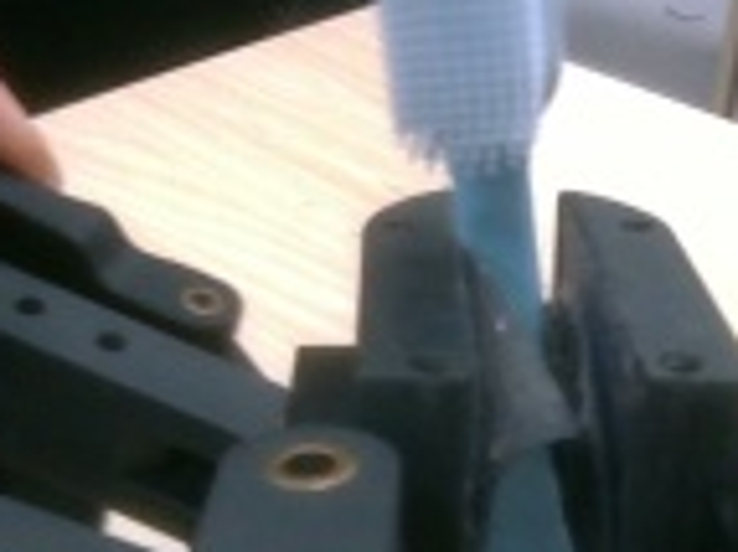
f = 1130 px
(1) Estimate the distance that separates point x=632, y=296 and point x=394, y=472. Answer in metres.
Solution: 0.03
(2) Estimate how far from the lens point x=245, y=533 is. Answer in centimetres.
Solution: 8
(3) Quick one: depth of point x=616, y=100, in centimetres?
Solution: 55
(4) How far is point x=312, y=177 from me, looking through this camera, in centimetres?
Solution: 49
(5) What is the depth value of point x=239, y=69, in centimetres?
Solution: 58
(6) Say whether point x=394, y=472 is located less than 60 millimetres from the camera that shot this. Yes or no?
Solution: No.
